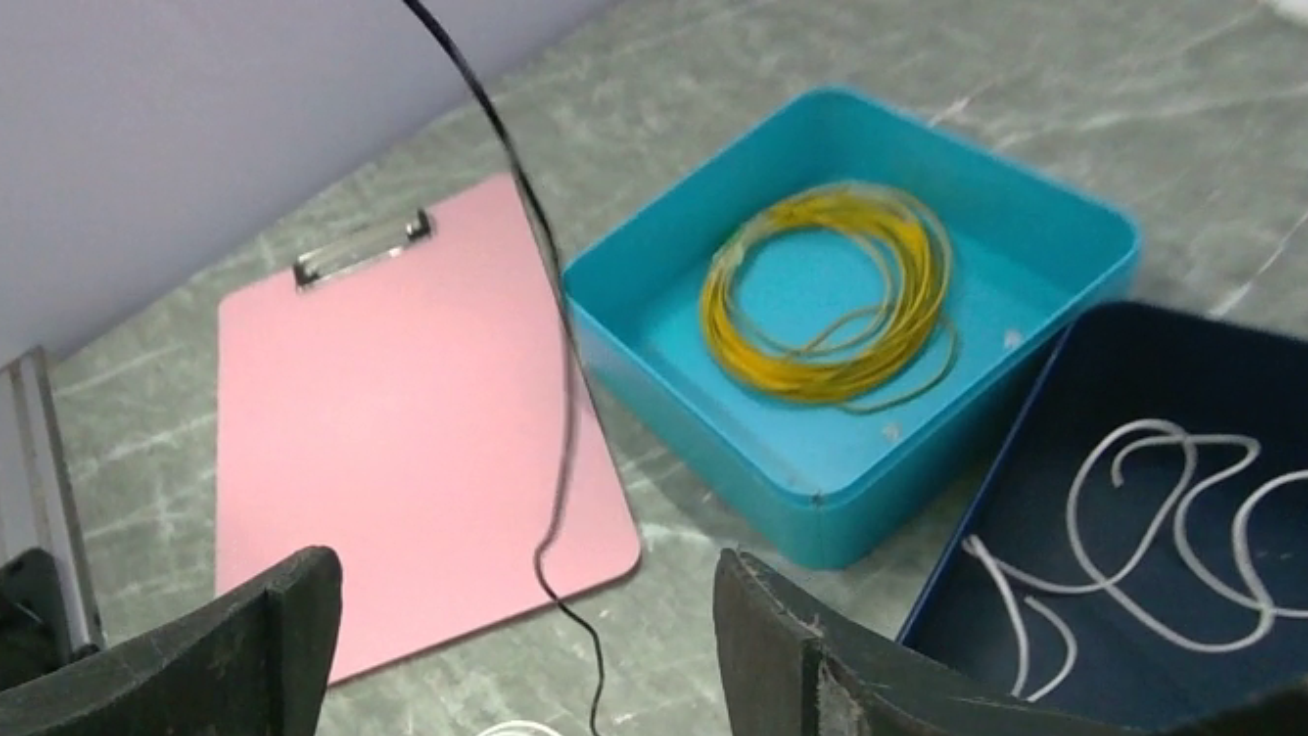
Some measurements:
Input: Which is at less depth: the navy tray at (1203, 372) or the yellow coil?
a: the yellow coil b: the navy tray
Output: b
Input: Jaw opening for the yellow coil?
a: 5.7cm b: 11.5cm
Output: b
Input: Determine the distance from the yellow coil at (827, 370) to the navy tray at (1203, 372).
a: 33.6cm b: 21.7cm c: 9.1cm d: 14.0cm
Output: d
